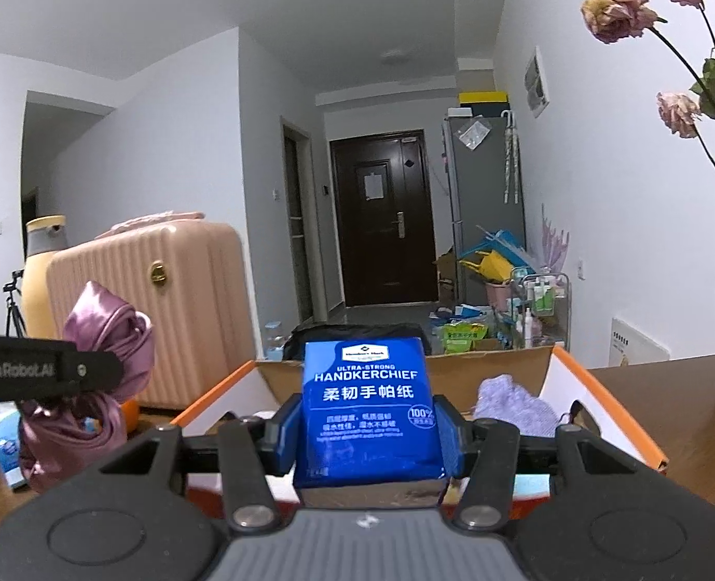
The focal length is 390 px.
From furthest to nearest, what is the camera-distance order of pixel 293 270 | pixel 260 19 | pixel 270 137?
pixel 293 270
pixel 270 137
pixel 260 19

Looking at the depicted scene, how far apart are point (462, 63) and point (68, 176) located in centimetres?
403.1

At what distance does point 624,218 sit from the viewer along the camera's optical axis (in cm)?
106.6

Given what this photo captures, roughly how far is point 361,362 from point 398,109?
4807mm

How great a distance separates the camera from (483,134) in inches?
104.21

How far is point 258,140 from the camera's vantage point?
2870mm

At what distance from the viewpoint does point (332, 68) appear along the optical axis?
3.588 metres

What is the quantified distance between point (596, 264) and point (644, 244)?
0.435 metres

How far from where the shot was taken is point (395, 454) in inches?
4.38

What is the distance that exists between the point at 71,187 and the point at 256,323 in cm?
248.9

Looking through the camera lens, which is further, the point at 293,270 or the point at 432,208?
the point at 432,208

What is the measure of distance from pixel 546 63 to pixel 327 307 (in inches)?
129.62

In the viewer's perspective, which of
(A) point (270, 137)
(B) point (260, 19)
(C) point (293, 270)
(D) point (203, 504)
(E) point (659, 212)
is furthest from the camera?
(C) point (293, 270)

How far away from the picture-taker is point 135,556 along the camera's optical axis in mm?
39

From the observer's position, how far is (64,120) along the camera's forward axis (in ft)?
9.408

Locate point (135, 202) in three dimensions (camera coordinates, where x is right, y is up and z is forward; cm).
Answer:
(-187.8, 76.6, 282.7)

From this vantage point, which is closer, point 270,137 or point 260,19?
point 260,19

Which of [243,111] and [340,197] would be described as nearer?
[243,111]

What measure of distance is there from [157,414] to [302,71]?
4012 millimetres

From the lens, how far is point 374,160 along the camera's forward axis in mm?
4572

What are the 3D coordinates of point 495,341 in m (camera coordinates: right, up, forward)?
(0.814, -0.295, 2.168)

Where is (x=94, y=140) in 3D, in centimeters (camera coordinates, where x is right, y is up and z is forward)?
(-250.9, 146.4, 285.6)

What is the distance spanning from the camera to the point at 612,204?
116.2cm
